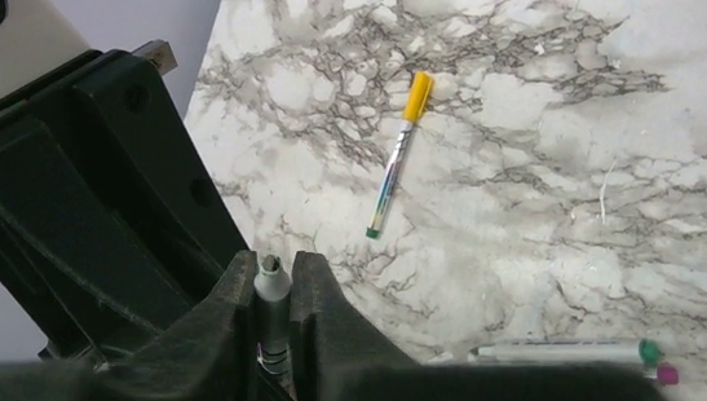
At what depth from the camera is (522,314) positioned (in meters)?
0.375

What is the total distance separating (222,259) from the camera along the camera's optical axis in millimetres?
160

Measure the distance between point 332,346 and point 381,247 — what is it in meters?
0.380

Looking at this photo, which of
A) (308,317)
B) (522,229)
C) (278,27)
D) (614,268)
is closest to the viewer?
(308,317)

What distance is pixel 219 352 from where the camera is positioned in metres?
0.081

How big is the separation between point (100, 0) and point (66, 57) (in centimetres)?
58.8

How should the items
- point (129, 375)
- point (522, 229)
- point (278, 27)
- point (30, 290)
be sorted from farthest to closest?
point (278, 27), point (522, 229), point (30, 290), point (129, 375)

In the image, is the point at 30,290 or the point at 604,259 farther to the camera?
the point at 604,259

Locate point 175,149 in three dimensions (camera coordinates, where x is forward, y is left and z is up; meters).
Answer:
(0.157, 0.051, 0.015)

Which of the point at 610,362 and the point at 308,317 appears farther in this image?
the point at 610,362

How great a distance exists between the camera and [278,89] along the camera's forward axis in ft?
1.958

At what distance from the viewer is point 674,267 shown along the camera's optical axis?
0.325 metres

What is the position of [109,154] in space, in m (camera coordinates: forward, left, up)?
(0.151, 0.068, 0.013)

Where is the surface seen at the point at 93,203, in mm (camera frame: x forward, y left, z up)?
(142, 68, -1)

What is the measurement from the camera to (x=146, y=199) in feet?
0.506

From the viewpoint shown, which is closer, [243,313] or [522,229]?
[243,313]

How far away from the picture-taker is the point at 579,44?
0.388m

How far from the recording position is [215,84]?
2.247ft

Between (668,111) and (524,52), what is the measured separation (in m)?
0.109

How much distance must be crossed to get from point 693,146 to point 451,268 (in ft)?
0.552

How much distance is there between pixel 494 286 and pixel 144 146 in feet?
0.970

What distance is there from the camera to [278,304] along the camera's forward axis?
122 mm

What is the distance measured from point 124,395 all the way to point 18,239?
12.3 cm
